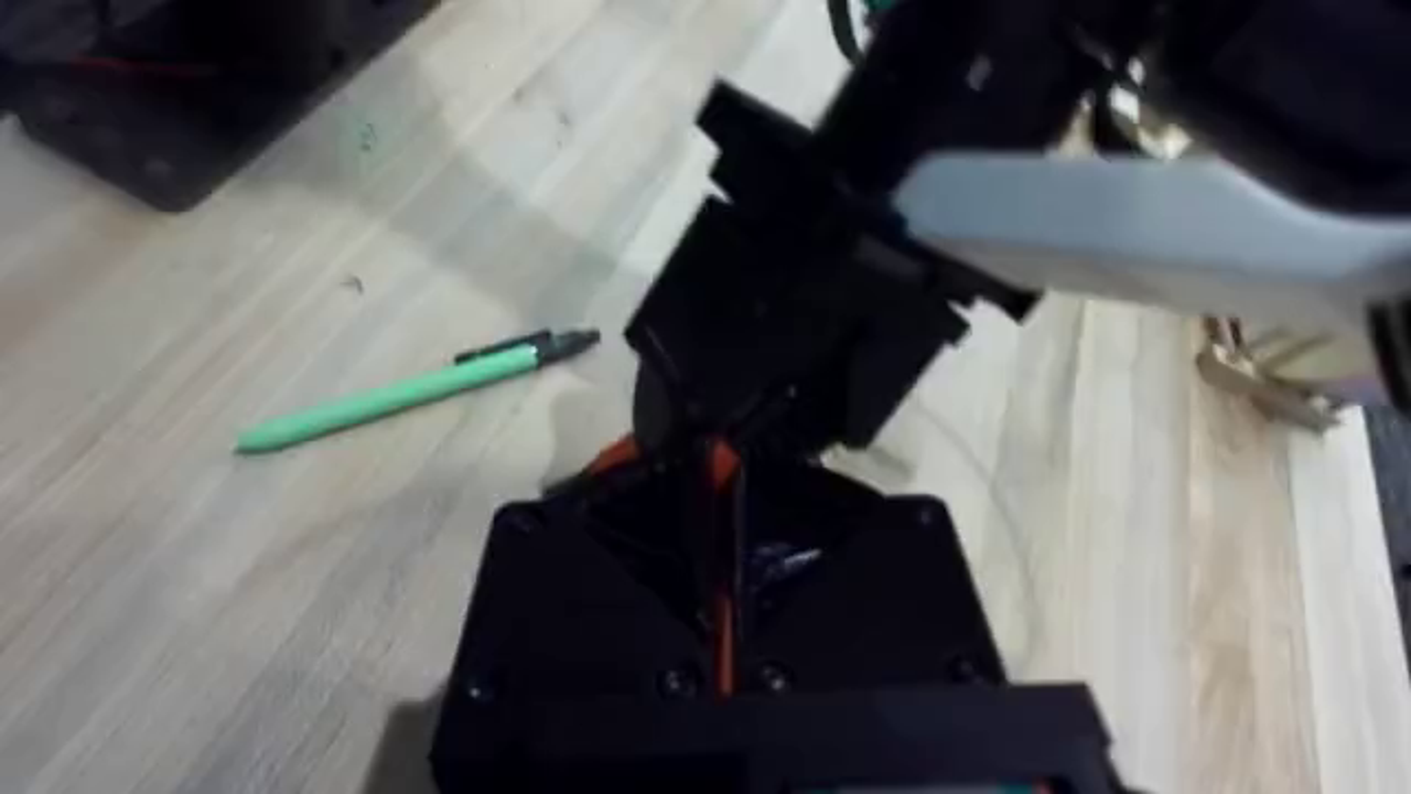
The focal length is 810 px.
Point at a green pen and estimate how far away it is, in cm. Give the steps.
Position in the image: (408, 393)
Opposite edges: (237, 443), (599, 331)
Size in pixels = √((599 − 237)² + (443 − 331)²) = 379 px
Real size ≈ 14.8 cm
Distance = focal length × real size / size in pixels = 810 × 14.8 / 379 = 31.6 cm
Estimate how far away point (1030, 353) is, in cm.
49.9
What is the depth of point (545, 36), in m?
0.449
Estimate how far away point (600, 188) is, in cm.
41.5
